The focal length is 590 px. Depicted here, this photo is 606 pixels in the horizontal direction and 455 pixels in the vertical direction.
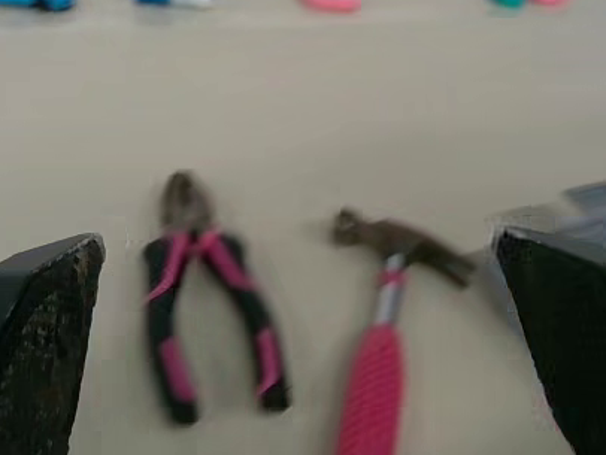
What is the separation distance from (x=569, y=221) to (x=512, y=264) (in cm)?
25.6

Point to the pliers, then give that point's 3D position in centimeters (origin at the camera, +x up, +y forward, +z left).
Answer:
(166, 315), at (-3.4, 22.7, 5.3)

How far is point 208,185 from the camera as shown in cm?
32.9

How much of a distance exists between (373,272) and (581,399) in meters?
0.208

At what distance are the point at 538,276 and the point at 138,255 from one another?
0.214m

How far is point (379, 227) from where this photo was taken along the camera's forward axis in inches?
11.71

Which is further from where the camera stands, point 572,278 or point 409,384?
point 409,384

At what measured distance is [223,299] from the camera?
256 mm

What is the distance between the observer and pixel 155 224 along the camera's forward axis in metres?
0.295

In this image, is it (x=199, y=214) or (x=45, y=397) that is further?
(x=199, y=214)

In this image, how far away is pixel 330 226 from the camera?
0.316 m

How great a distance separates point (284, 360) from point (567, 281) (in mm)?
166

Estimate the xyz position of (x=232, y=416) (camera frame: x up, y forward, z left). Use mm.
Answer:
(-68, 213, 26)

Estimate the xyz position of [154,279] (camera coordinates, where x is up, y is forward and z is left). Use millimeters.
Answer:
(-22, 242, 62)

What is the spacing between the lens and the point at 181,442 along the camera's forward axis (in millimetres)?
202

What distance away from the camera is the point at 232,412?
8.44 inches

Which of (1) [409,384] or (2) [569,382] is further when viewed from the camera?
(1) [409,384]

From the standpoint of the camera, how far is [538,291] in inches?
3.71
